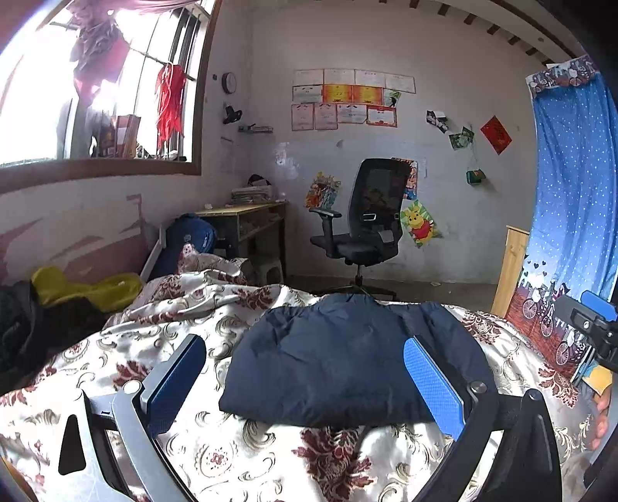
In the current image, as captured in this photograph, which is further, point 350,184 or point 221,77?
point 350,184

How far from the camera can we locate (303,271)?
244.6cm

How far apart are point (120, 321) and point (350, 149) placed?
7.283ft

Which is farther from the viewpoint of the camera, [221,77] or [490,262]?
[490,262]

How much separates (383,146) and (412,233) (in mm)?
893

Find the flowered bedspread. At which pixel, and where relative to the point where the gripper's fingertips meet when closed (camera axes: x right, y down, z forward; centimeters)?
(240, 456), offset (-8.9, 22.7, 11.4)

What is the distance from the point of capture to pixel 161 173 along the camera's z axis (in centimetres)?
100.3

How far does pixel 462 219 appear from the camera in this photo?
1.989 meters

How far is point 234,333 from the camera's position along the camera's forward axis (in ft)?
1.768

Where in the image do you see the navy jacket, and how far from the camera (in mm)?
(348, 367), 335 mm

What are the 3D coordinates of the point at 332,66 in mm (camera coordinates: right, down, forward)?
(287, -2062, 1801)

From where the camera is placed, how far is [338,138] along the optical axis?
6.712 ft

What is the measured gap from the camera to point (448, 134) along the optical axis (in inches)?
69.28

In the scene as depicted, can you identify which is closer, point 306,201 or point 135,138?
point 135,138

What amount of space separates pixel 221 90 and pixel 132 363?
2.096 m

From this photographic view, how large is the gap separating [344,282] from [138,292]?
5.997 feet

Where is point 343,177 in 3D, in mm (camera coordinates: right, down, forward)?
(375, -850, 2141)

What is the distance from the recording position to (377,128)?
1.933m

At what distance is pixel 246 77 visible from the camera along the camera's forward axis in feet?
6.195
